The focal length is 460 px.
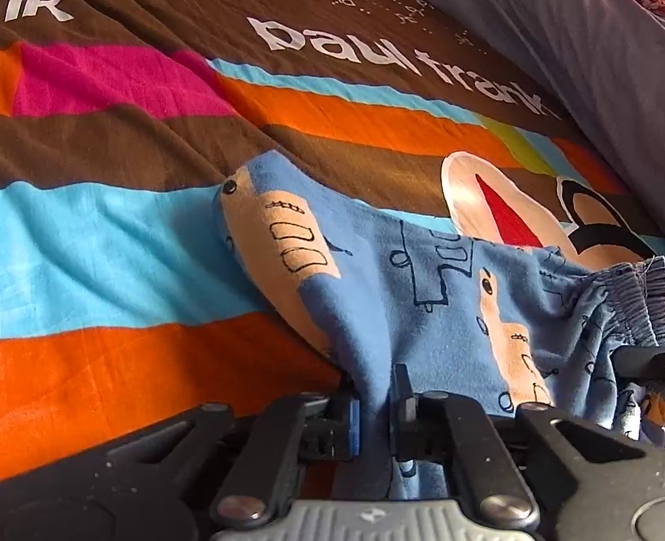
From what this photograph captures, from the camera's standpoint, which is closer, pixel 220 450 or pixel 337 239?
pixel 220 450

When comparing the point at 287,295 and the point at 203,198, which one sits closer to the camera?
the point at 287,295

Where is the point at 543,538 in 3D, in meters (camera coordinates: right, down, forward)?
(0.031, 0.041, 0.055)

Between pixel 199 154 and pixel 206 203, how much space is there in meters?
0.037

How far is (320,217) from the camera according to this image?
0.558 feet

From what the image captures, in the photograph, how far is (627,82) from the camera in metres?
0.424

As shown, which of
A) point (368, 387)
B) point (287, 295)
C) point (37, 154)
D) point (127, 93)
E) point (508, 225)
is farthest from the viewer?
point (508, 225)

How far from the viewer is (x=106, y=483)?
6.6 centimetres

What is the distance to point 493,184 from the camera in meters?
0.345

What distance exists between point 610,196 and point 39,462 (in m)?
0.555

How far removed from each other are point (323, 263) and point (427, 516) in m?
0.103

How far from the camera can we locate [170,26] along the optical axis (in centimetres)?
32.7

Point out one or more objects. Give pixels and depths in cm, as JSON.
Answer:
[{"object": "blue pants", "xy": [432, 294], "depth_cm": 17.6}]

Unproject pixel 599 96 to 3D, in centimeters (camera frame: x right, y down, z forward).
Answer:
(33.3, -22.1, 46.8)

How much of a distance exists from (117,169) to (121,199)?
2.3 centimetres

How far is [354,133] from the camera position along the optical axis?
317 mm

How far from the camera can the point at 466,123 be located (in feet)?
1.320

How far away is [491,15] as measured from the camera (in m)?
0.592
